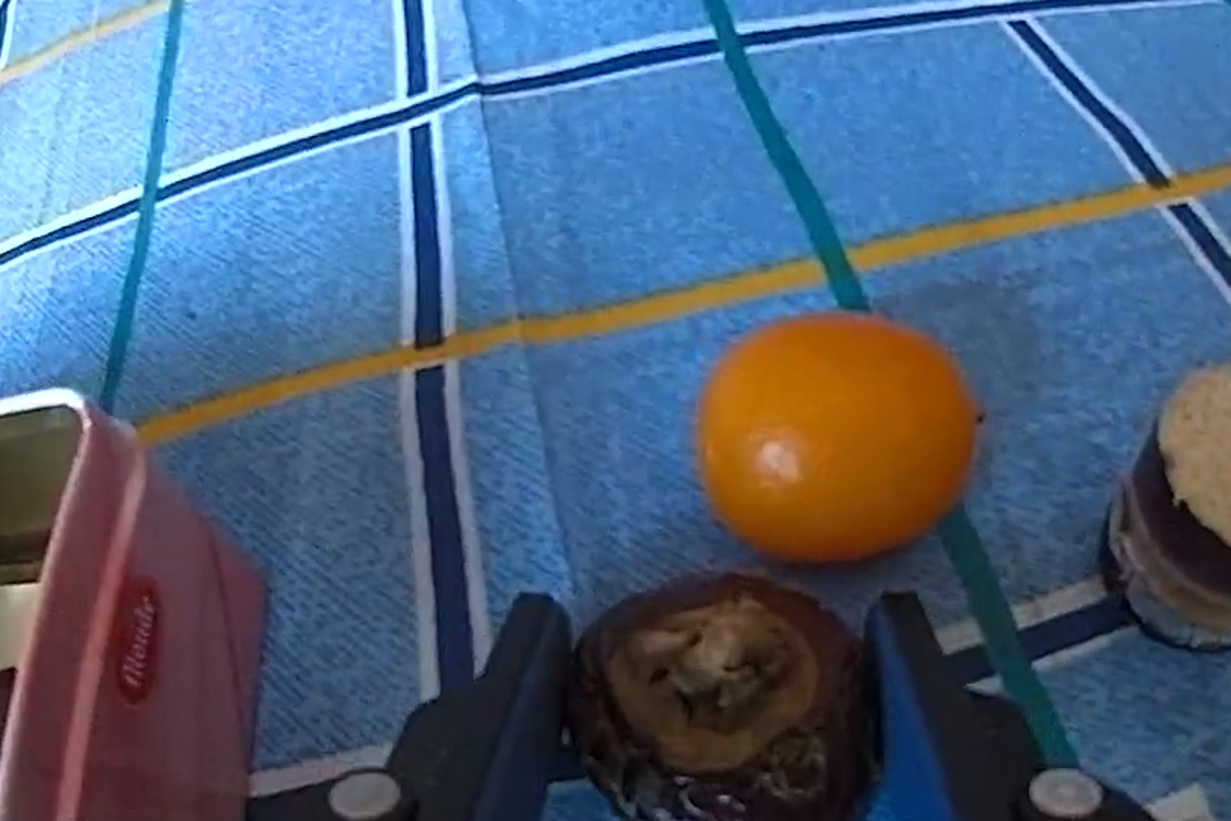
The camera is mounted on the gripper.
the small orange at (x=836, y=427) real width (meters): 0.039
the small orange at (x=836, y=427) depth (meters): 0.119
